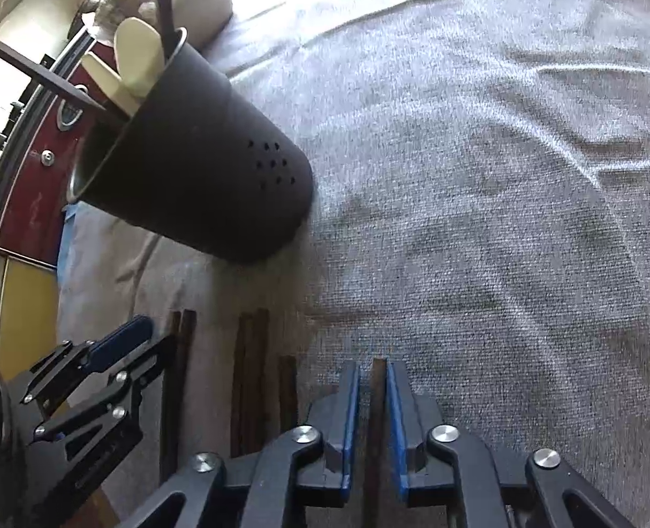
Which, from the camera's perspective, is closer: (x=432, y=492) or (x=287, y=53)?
(x=432, y=492)

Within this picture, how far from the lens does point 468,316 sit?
0.386ft

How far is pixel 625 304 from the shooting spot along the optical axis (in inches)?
3.37

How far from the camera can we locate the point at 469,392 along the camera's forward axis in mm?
109

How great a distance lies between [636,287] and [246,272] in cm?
18.7

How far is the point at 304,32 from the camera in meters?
0.23

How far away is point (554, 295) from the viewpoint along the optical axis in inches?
4.03

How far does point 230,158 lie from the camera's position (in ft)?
0.40

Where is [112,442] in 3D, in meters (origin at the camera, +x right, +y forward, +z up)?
(-0.100, 0.109, -0.076)

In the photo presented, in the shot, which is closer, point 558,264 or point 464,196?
point 558,264

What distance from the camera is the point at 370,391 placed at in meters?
0.13

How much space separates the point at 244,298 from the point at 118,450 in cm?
10.5

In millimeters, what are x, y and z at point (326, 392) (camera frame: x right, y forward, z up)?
(0, 137, -56)

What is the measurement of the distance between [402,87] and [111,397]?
0.743 feet

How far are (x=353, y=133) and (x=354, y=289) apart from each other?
0.284ft

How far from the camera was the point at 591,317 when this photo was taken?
9.3 cm

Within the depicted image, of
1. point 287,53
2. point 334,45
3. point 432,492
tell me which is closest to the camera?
point 432,492

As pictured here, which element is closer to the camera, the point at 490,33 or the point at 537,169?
the point at 537,169

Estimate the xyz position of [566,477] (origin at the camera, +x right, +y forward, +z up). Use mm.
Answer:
(54, 48, -49)

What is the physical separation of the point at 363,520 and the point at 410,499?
76 millimetres

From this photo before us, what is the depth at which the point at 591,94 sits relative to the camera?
0.11 meters

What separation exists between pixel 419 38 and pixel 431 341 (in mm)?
186

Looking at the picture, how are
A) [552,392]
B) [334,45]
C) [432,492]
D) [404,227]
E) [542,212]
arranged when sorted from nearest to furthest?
[432,492]
[552,392]
[542,212]
[404,227]
[334,45]
